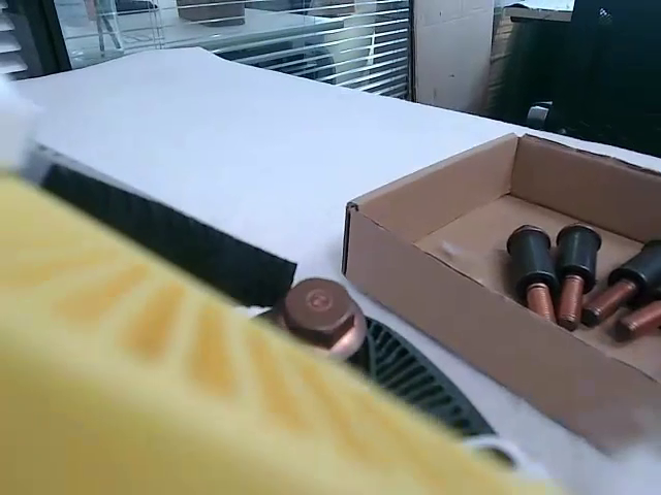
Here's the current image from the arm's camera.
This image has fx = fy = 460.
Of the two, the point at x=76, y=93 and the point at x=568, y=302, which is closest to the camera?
point at x=568, y=302
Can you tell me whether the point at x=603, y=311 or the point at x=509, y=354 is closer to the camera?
point at x=509, y=354
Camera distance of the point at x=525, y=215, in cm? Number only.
28.0
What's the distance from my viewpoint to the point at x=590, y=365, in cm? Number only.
15.0
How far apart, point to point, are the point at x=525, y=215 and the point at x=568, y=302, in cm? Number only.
9.3
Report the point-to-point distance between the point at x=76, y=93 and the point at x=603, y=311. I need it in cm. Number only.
44.1
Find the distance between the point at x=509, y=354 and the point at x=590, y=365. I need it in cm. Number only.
2.7
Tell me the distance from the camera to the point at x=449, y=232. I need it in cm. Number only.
25.8
